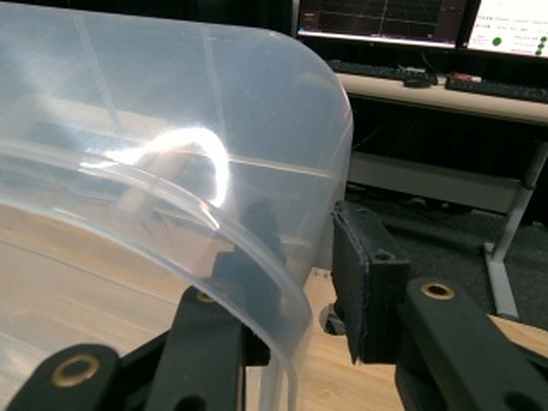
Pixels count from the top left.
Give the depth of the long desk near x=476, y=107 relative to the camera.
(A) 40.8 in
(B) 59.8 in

(A) 40.8 in

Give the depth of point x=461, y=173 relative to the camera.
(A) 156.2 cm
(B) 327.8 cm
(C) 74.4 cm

(A) 156.2 cm

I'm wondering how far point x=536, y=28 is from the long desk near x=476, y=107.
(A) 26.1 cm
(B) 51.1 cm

(B) 51.1 cm

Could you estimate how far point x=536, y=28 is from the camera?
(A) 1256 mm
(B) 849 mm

(A) 1256 mm

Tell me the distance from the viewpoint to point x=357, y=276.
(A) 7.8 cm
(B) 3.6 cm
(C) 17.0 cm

(A) 7.8 cm

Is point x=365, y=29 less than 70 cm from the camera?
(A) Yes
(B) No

(B) No

